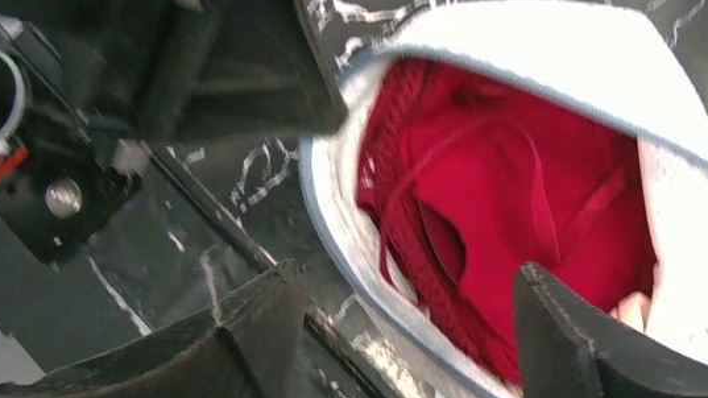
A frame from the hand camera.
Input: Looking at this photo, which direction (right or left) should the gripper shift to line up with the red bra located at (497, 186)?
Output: right
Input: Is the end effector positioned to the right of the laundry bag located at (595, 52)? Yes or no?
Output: no
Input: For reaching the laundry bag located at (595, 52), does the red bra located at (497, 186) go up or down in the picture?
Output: up
